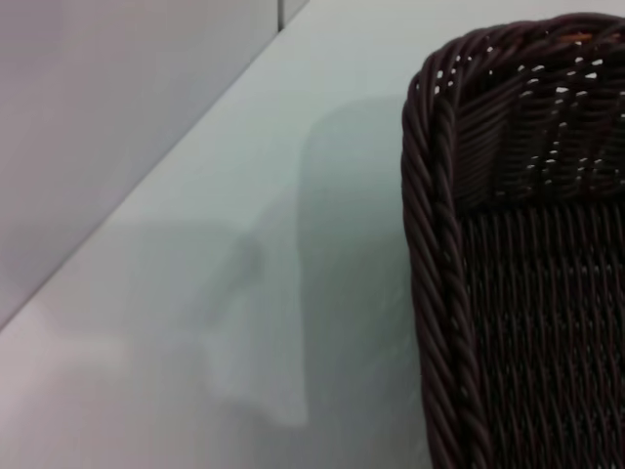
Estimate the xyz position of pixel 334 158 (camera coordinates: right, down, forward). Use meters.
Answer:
(0.014, -0.039, 0.297)

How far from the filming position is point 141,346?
26.0cm

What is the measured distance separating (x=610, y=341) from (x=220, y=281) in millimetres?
172

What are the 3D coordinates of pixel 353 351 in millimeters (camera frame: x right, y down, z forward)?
(21, 50, 262)

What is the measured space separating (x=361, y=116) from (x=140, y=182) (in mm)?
115

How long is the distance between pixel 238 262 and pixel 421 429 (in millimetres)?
108

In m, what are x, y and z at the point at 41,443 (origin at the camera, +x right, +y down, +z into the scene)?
(-0.107, 0.084, 0.244)

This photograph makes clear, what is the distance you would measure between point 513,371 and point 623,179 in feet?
0.329

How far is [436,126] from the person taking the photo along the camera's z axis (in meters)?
0.195

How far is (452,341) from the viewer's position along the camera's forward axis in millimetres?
168

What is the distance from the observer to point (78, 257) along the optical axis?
0.275 m

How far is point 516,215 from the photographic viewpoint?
0.276 m

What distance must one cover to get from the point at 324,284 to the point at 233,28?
12.6cm

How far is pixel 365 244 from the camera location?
281mm

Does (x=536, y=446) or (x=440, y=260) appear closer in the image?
(x=440, y=260)

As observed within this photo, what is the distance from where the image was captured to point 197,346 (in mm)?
260

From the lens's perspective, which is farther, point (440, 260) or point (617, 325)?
point (617, 325)

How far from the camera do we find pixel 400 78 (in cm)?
31.4

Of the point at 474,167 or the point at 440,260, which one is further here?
the point at 474,167

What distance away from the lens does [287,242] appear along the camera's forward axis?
280mm

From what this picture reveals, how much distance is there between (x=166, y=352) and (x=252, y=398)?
0.042 meters
